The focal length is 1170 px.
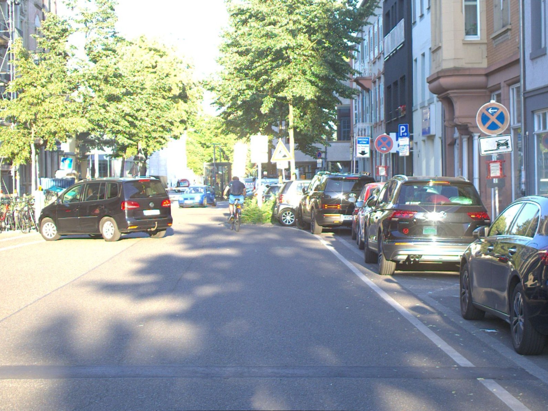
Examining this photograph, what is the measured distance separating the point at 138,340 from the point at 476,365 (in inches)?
129

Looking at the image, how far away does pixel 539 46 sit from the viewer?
28.3 m

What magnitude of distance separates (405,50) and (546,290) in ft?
144

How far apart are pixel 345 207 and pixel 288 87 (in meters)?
13.6

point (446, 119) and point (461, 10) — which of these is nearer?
point (461, 10)

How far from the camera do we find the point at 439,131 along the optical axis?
42871 millimetres

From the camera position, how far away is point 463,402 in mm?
8286

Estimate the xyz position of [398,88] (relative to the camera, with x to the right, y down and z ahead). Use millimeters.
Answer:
(6015, -5626, 56790)

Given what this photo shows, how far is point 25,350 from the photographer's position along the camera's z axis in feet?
34.5

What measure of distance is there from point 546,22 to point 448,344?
59.3ft

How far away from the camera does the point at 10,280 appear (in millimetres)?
18654

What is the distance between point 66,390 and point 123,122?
4360 cm

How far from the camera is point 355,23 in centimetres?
4248

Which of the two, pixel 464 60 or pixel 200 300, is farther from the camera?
pixel 464 60

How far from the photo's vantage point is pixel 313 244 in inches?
1105

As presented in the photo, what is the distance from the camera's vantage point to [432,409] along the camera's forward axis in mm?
7985

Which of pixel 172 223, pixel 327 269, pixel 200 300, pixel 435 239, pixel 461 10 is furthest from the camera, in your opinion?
pixel 461 10

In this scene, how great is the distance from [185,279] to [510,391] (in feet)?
32.8

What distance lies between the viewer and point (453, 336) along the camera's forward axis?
11888 millimetres

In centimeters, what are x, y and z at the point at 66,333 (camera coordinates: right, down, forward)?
(-207, 127, 1170)

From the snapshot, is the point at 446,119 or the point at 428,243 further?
the point at 446,119

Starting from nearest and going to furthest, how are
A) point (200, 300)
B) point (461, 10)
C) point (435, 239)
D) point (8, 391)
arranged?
point (8, 391), point (200, 300), point (435, 239), point (461, 10)

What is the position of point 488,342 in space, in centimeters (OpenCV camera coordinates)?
(210, 134, 1155)
